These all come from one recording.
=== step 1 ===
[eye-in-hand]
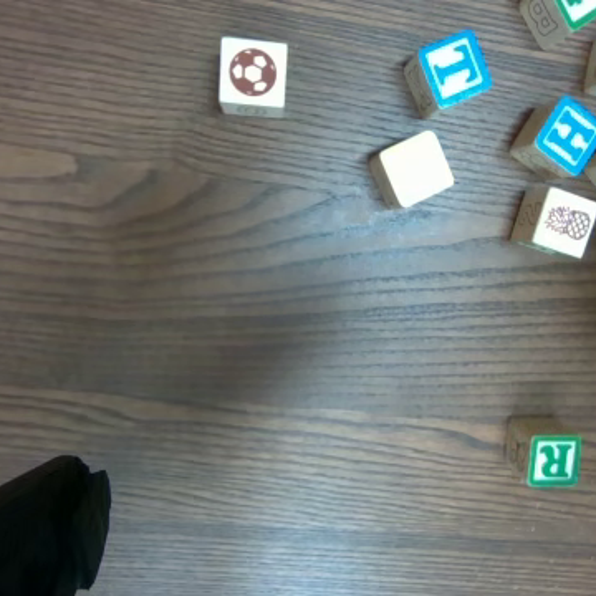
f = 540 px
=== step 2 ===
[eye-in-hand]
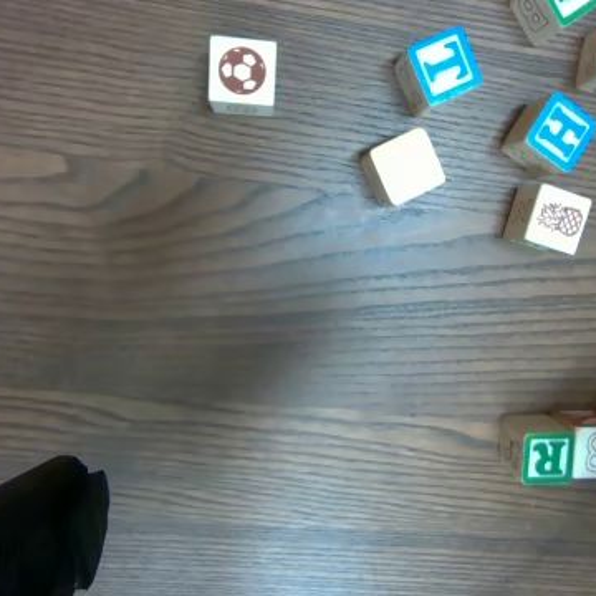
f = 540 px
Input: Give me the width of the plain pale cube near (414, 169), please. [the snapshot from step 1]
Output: The plain pale cube near (414, 169) measures 0.037 metres across.
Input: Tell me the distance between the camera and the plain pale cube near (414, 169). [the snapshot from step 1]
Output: The distance from the camera to the plain pale cube near (414, 169) is 0.264 metres.
